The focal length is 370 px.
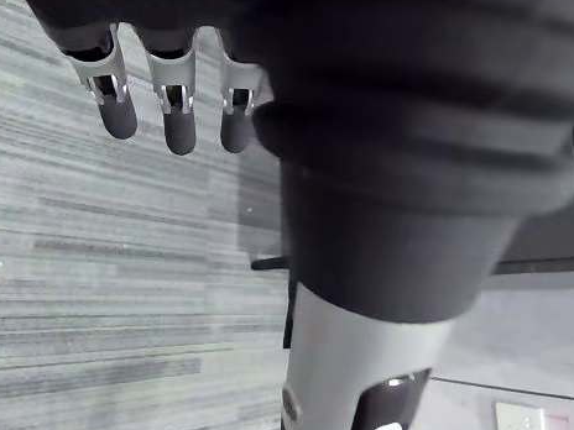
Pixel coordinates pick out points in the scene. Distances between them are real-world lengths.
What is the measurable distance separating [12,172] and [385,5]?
2.174 ft

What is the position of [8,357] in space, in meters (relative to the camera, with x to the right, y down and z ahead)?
(-0.410, 0.210, 0.526)

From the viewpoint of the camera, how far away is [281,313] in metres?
0.92

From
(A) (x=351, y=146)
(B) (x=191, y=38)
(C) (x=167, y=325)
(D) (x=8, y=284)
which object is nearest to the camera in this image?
(A) (x=351, y=146)

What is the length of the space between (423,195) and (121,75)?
11.6 cm

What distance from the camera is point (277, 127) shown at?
60mm

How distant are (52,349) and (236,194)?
46.1cm

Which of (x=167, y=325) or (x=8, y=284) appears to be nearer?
(x=8, y=284)

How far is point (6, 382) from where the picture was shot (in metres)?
0.52

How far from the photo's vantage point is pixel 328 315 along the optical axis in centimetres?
6.4

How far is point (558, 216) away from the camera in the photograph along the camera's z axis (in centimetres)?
48.5

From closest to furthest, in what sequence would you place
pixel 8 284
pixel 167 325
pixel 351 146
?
pixel 351 146
pixel 8 284
pixel 167 325

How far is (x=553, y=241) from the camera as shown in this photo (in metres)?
0.49

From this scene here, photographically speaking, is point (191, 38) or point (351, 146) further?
point (191, 38)

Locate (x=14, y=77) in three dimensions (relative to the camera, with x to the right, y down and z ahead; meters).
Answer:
(-0.439, -0.222, 0.556)

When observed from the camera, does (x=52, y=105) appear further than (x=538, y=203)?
Yes

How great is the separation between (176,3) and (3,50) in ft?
2.25

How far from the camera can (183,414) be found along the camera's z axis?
28.42 inches

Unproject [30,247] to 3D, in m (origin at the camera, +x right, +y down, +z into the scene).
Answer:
(-0.400, 0.051, 0.553)

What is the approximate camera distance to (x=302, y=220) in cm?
6.3

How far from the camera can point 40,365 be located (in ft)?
1.82

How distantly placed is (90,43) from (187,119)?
58 mm

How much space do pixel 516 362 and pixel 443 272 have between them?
107.8 centimetres
